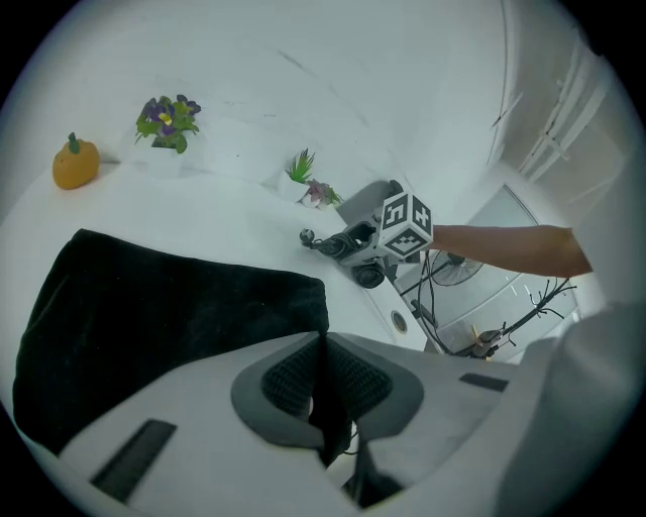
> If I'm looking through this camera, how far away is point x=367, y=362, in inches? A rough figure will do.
approx. 3in
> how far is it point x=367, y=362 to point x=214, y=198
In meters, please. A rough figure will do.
approx. 0.35m
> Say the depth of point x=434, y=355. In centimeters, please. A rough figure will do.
approx. 6cm
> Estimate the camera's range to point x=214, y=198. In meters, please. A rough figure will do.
approx. 0.26m
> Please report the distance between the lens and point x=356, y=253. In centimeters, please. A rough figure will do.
approx. 31cm
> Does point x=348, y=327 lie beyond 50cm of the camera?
no
